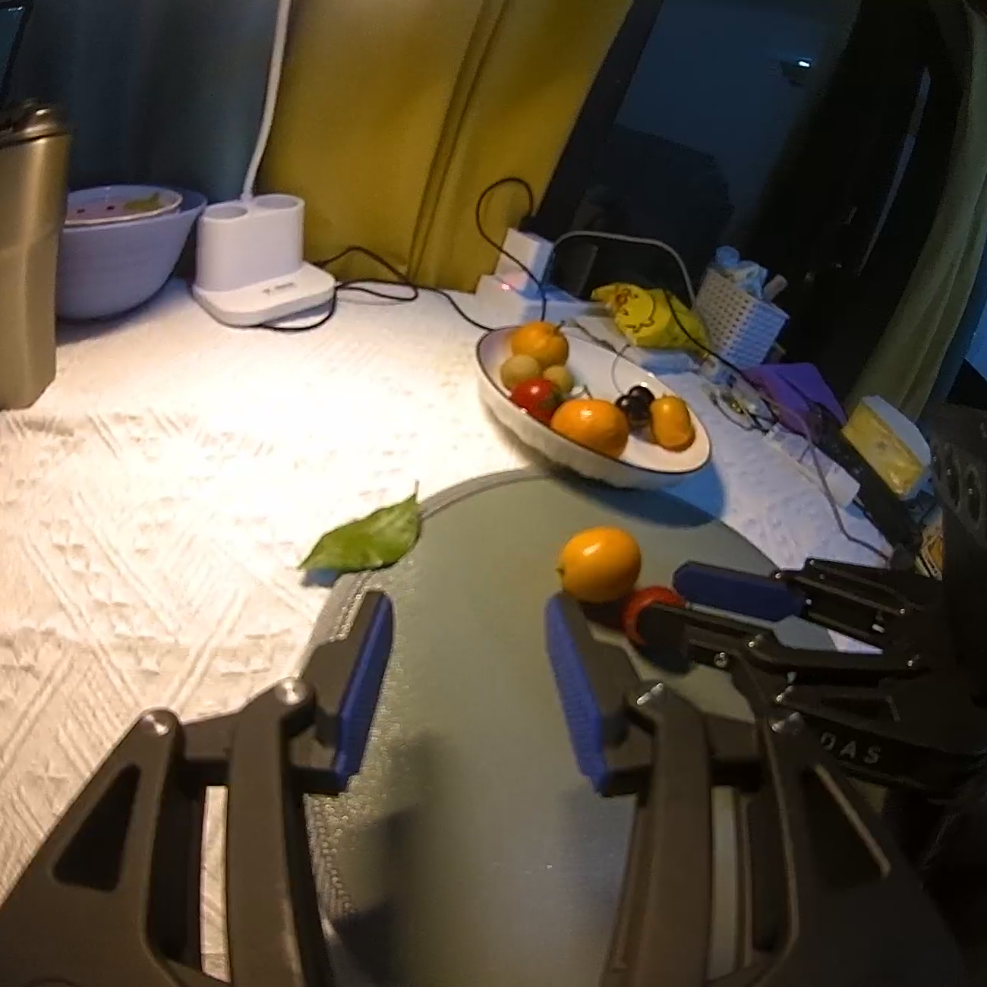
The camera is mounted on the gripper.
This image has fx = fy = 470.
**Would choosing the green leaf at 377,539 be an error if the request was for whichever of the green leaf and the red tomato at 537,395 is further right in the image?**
yes

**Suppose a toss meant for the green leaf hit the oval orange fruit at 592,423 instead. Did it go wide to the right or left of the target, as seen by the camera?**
right

